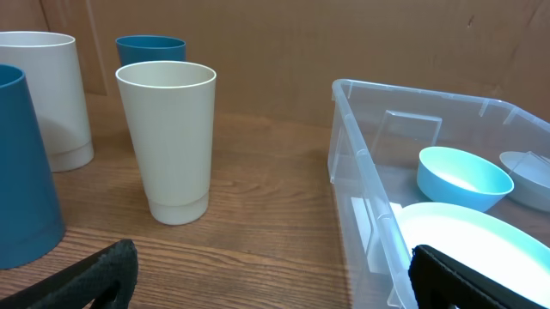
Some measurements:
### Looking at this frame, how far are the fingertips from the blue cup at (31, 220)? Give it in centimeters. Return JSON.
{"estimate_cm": 26.9}

